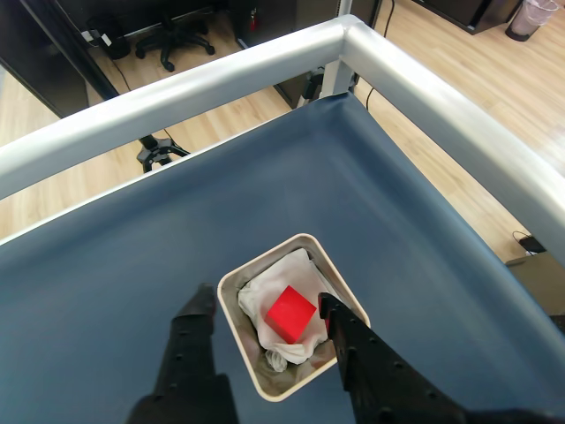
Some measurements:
- depth reading for the surface at (160, 243): 21.8 cm
- the surface at (204, 258) camera range: 21.2 cm
- viewer distance to the surface at (113, 309): 19.8 cm
